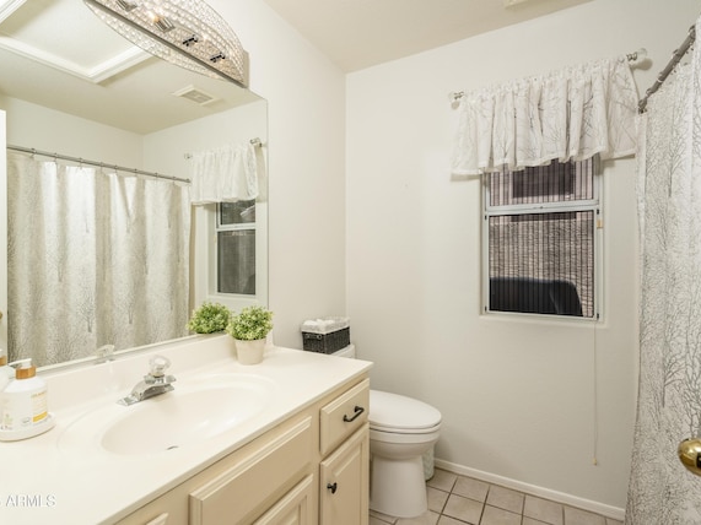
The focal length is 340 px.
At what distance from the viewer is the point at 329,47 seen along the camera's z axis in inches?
76.5

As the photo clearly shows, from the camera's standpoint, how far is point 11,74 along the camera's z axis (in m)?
0.90

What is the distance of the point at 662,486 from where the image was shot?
1.03 meters

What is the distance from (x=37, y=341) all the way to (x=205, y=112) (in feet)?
3.09

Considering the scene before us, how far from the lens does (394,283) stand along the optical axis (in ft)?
6.86

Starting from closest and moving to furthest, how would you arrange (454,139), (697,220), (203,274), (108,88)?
1. (697,220)
2. (108,88)
3. (203,274)
4. (454,139)

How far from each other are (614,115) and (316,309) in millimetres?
1750

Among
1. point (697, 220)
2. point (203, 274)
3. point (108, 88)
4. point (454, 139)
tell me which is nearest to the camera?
point (697, 220)

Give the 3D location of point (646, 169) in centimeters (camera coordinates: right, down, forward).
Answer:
(114, -36, 128)

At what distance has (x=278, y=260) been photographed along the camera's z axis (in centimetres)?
171

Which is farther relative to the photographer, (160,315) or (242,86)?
(242,86)

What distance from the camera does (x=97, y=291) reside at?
3.45ft

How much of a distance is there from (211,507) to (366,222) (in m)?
1.71

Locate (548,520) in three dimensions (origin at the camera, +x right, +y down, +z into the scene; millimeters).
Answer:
(929, 1214, 1566)

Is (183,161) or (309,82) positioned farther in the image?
(309,82)

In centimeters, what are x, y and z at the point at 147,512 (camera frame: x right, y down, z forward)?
(-35, 43, 60)

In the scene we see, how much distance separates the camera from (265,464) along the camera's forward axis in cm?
82

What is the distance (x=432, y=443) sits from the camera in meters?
1.56

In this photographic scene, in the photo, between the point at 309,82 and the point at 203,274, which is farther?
the point at 309,82

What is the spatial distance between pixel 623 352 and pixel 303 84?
209 cm

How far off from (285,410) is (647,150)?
1.57 m

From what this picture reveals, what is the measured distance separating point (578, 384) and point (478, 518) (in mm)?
802

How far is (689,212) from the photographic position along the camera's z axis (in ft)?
2.90
